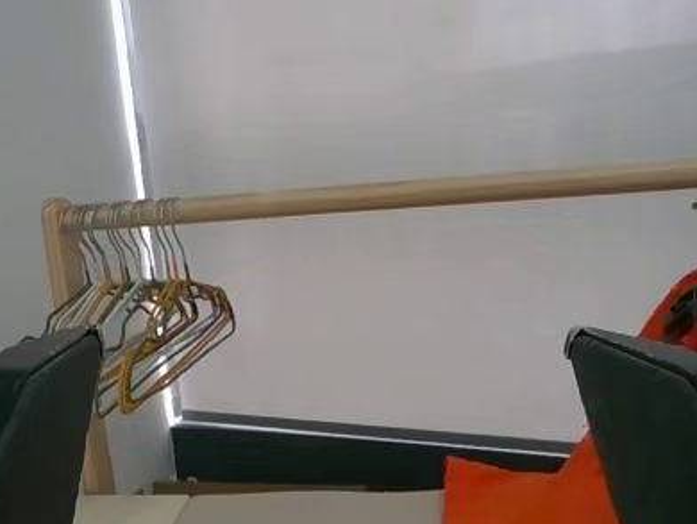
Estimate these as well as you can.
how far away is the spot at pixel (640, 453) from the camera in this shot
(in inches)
around 3.5 inches
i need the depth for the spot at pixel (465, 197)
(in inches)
around 28.5 inches
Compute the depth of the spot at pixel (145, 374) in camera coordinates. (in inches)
around 27.9 inches
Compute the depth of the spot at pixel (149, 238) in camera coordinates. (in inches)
around 31.1 inches
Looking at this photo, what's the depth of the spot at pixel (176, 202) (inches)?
around 30.4 inches
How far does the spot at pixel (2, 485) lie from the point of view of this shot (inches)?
around 2.5 inches
